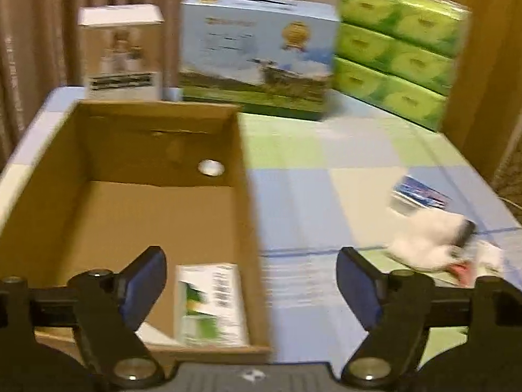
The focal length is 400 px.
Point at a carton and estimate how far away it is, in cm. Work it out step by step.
Position in the image: (259, 52)
Edge pixels: (182, 43), (331, 62)
Size in pixels = √((331 − 182)² + (62 − 43)²) = 150 px
Real size ≈ 26.9 cm
Depth = focal length × real size ÷ size in pixels = 400 × 26.9 ÷ 150 = 71.7 cm
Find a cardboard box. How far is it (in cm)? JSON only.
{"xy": [116, 185], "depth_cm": 53.9}
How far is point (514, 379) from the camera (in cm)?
4.9
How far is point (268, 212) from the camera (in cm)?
53.3
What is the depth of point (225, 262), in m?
0.444
